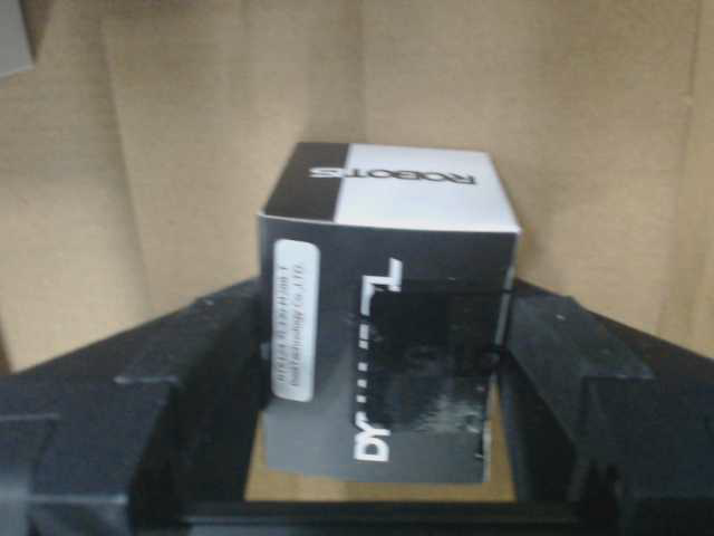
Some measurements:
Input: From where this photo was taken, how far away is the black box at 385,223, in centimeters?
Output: 13.0 cm.
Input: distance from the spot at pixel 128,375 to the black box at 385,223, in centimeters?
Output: 5.4 cm.
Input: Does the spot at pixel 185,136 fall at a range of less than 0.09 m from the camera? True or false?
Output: False.
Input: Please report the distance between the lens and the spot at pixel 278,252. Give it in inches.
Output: 5.2 in.
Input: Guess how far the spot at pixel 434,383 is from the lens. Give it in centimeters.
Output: 14.1 cm.
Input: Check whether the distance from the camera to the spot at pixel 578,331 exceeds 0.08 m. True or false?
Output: True.
